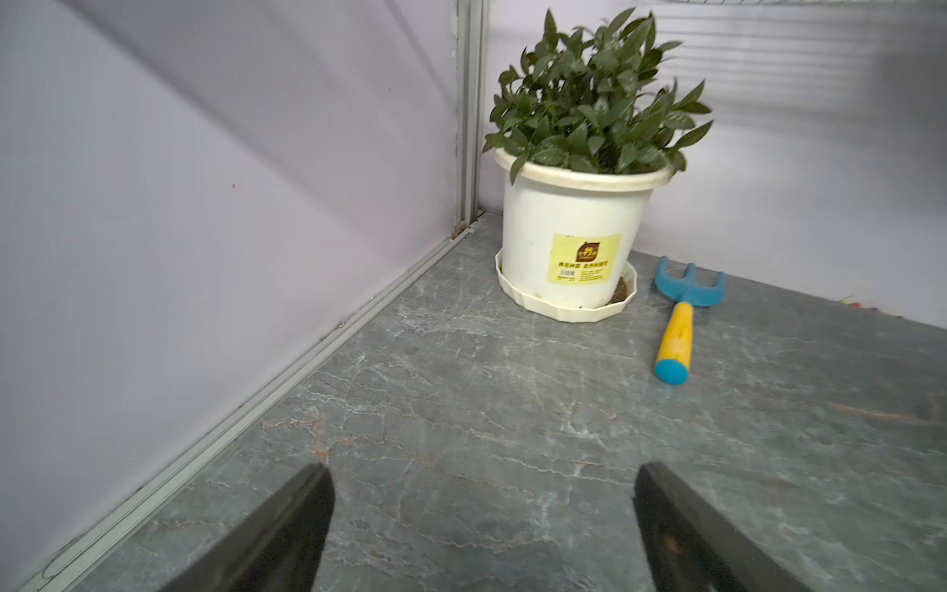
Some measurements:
Could you tell me how far to the left or right the pot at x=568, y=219 is from the fingers? Answer in a sentence.
=> For the fingers to line up with the pot, the hand should shift 8.1 centimeters right.
Robot, how far up or down in your own frame do you need to shift to line up with the pot? Answer in a sentence.
=> Looking through the wrist camera, the vertical separation between the gripper's forward line and the pot is 0.8 centimeters up.
How deep is the pot relative to the fingertips, in the gripper's pointing direction? Answer in a sentence.
=> Measured along the approach axis, the fingertips are short of the pot by 22.7 centimeters.
